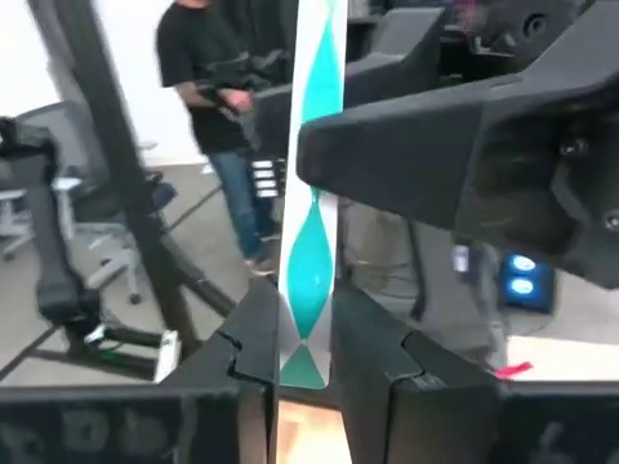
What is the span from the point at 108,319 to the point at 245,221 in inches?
49.42

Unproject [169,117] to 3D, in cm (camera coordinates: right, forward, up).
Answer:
(-103.9, 303.5, 84.7)

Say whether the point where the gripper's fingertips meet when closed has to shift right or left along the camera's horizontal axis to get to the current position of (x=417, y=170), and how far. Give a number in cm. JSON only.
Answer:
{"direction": "right", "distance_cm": 2.1}

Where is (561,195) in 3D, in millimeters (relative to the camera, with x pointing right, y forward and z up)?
(57, 100, 8)

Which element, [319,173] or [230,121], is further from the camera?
[230,121]

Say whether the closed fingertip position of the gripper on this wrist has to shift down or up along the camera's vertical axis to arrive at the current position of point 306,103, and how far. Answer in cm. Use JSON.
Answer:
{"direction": "up", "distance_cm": 4.4}

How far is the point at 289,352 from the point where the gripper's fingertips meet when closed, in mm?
20

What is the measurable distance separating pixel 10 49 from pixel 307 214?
4291 mm

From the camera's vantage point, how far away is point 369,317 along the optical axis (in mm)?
84

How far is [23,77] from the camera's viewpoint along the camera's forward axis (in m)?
3.341

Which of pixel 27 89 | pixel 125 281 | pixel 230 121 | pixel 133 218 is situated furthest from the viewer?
pixel 27 89

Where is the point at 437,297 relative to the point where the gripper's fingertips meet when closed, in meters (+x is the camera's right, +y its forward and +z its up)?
(0.137, 0.359, -0.052)

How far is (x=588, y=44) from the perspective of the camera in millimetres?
88

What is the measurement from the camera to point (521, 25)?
0.132 m

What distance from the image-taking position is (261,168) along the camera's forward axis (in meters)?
1.766

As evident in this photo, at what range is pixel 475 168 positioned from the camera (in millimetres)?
87

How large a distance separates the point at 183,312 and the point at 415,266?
32.9 centimetres

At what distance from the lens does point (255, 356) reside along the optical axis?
6.6 centimetres

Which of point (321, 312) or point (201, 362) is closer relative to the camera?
point (201, 362)

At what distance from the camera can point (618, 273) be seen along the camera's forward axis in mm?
96

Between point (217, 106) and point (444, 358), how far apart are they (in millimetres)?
1664

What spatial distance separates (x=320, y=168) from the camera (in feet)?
0.286

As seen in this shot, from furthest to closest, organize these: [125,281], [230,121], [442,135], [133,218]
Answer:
[125,281], [230,121], [133,218], [442,135]

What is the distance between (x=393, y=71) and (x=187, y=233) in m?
3.183

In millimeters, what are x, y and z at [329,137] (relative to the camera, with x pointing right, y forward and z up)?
(4, 84, 19)

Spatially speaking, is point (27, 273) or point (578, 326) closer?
point (578, 326)

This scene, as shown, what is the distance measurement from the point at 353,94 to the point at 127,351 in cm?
73.8
